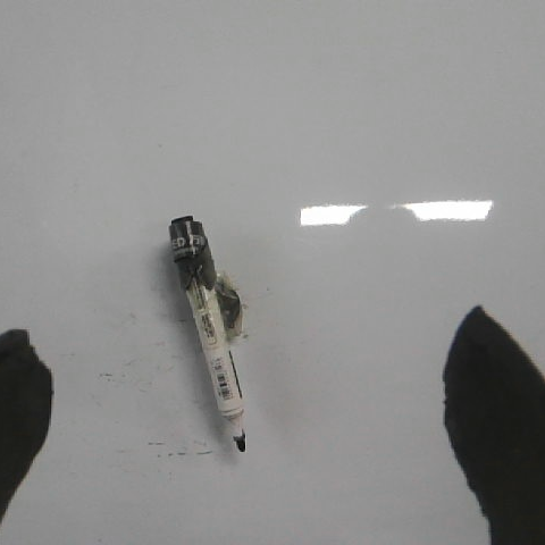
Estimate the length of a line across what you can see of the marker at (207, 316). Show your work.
Actual span ≈ 14.3 cm
Edge pixels: (182, 217), (241, 450)
Span in pixels = √((241 − 182)² + (450 − 217)²) = 240 px
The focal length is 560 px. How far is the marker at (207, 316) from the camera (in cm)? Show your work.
Distance = focal length × actual span ÷ span in pixels = 560 × 14.3 ÷ 240 = 33.4 cm
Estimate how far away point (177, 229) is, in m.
0.308
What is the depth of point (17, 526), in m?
0.340
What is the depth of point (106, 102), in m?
0.336
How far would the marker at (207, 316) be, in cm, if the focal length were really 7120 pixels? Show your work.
Distance = focal length × actual span ÷ span in pixels = 7120 × 14.3 ÷ 240 = 424.2 cm
